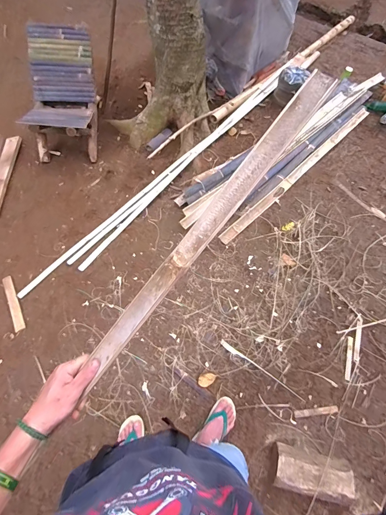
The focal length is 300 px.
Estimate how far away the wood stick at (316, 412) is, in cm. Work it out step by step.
Opposite edges: (293, 415), (338, 409)
Physical size: about 20.2 cm
Size in the image = sqrt((338 - 293)^2 + (415 - 409)^2) = 45 px
Depth = focal length * physical size / size in the image = 300 * 20.2 / 45 = 134.7 cm
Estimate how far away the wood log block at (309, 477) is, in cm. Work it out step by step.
Opposite edges: (275, 464), (355, 486)
Physical size: about 31.9 cm
Size in the image = sqrt((355 - 275)^2 + (486 - 464)^2) = 83 px
Depth = focal length * physical size / size in the image = 300 * 31.9 / 83 = 115.3 cm
